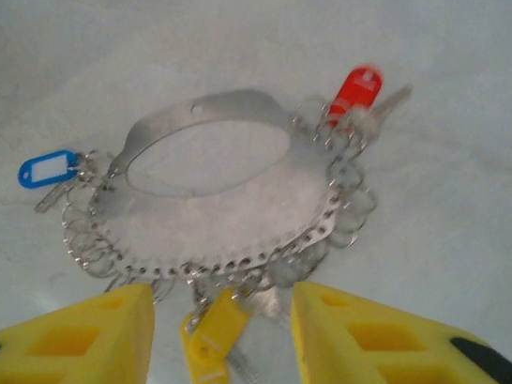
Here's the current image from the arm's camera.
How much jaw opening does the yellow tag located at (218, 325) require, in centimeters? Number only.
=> 2.3
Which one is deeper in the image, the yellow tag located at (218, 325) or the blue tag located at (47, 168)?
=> blue tag
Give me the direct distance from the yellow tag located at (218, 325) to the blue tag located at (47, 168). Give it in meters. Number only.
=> 0.162
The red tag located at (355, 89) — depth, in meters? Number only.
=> 0.239
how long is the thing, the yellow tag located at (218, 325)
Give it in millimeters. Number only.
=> 39
